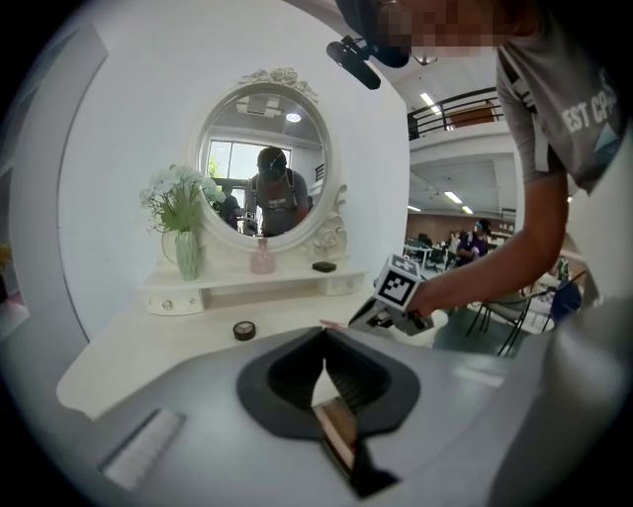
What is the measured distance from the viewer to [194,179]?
0.902 feet

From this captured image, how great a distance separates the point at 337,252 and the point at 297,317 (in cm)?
32.8

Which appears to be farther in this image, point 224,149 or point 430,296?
point 224,149

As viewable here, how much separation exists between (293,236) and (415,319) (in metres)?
0.439

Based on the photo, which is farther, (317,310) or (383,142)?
(383,142)

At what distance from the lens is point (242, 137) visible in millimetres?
392

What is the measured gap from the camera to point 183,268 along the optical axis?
0.984 ft

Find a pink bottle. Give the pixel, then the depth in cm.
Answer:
(262, 260), 43.5 cm

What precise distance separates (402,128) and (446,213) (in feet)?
16.207

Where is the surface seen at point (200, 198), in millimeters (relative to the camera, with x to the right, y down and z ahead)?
(-337, -156, 341)

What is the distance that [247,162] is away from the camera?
0.427m

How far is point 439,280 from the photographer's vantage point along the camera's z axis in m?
0.236

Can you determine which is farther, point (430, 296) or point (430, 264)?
point (430, 264)

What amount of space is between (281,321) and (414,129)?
175.93 inches

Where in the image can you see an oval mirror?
(262, 163)

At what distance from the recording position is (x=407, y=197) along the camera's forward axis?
3.057 feet

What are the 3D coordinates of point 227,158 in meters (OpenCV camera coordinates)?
(-0.299, -0.309, 0.392)

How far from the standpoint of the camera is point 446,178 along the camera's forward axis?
123.55 inches

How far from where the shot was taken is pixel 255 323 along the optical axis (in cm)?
34.0
